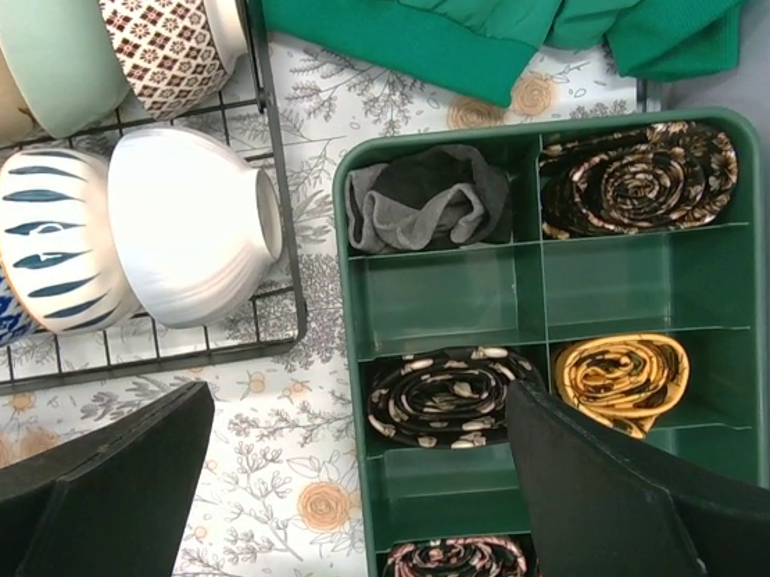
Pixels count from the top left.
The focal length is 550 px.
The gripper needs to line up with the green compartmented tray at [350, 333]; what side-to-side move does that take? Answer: 0.6 cm to the left
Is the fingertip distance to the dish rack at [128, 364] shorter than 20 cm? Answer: no
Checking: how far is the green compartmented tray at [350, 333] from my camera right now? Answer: about 31.0 cm
